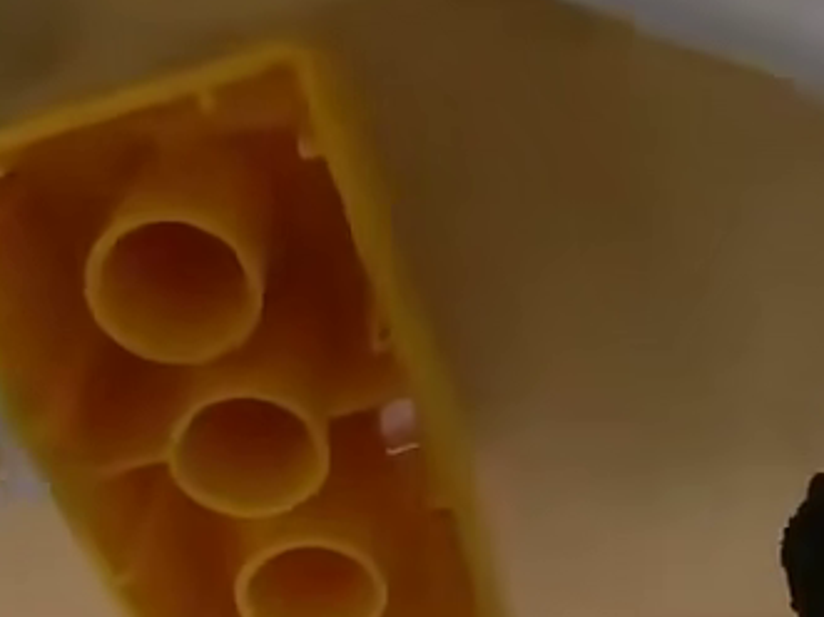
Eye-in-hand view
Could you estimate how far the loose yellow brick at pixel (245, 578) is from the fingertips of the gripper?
12 mm
